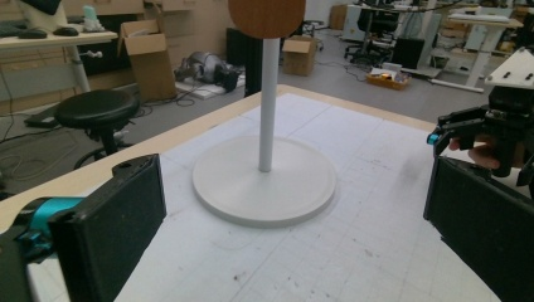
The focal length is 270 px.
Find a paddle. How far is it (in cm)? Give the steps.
Pixel: (267, 19)
Opposite edges: (232, 19), (302, 19)
Size in the image = 302 - 232 = 70 px
Physical size ~ 7.4 cm
Depth = focal length * physical size / size in the image = 270 * 7.4 / 70 = 28.5 cm
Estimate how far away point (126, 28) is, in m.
2.241
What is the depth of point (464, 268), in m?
0.288
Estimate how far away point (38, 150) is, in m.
1.577
